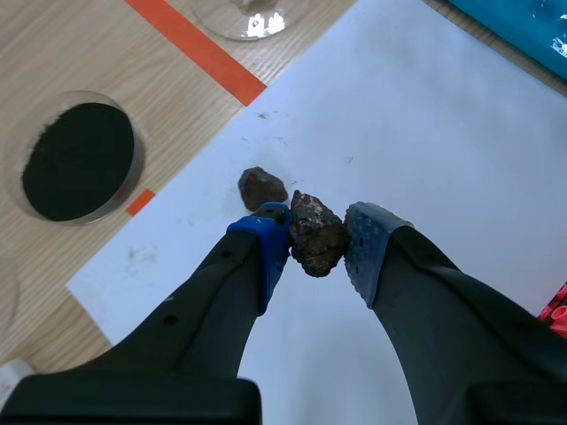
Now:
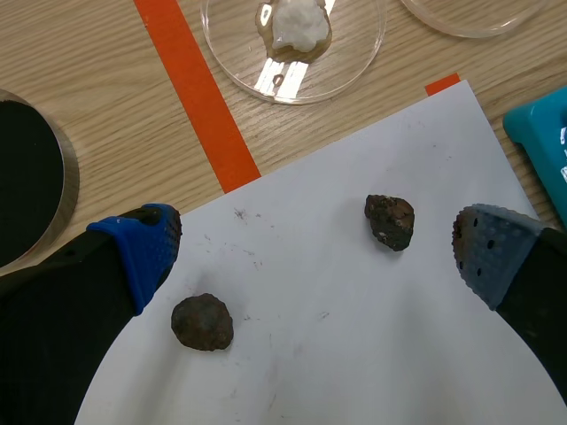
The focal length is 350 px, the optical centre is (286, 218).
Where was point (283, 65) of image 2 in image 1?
[255, 14]
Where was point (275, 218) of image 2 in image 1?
[288, 109]
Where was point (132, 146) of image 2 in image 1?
[171, 101]
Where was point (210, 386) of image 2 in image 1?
hidden
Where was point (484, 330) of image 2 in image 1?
[474, 128]
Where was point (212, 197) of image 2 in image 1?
[237, 112]
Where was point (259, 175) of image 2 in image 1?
[265, 87]
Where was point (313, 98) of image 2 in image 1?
[284, 26]
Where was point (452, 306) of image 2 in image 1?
[442, 121]
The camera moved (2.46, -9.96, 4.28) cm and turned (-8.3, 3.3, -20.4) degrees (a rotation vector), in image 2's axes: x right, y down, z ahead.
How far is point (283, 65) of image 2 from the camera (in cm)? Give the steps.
In image 1: (255, 14)
Lens distortion: small
Corrected for the turn = (255, 14) rotated by (8.3, -3.3, 20.4) degrees = (321, -61)
Disparity in y = -61 - 65 = -126 px
Pixels from centre = -61 - 218 = -279 px
Depth = (focal length × move down - pixels from centre × move ahead) / disparity = (350 × (-9.96) - (-279) × 4.28) / (-126) = (-3486 - (-1194.12)) / (-126) = -2291.88 / (-126) = 18.2 cm
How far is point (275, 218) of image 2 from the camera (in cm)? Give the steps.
In image 1: (288, 109)
Lens distortion: small
Corrected for the turn = (288, 109) rotated by (8.3, -3.3, 20.4) degrees = (317, 56)
Disparity in y = 56 - 218 = -162 px
Pixels from centre = 56 - 218 = -162 px
Depth = (focal length × move down - pixels from centre × move ahead) / disparity = (350 × (-9.96) - (-162) × 4.28) / (-162) = (-3486 - (-693.36)) / (-162) = -2792.64 / (-162) = 17.2 cm
